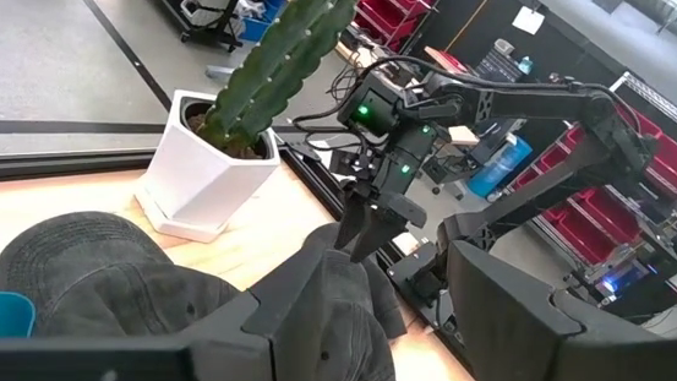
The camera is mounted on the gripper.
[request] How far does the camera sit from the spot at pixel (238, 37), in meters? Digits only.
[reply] 3.5
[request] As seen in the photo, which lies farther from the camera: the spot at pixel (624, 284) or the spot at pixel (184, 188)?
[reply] spot at pixel (624, 284)
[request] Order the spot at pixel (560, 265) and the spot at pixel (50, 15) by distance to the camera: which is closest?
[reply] spot at pixel (50, 15)
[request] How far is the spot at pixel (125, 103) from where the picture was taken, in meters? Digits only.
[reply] 2.2
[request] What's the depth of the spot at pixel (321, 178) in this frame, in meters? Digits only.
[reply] 0.8
